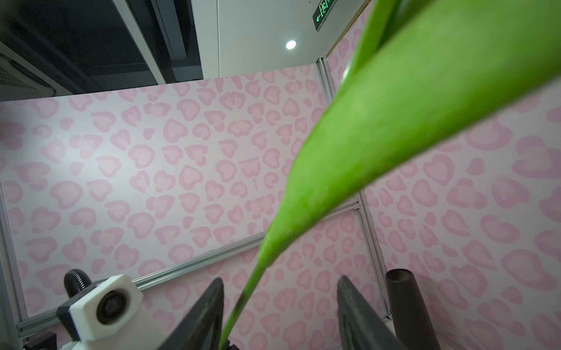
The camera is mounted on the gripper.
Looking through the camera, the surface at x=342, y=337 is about 85 millimetres away.
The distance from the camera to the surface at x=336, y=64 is 747 millimetres.
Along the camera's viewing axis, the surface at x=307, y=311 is 686 millimetres out.
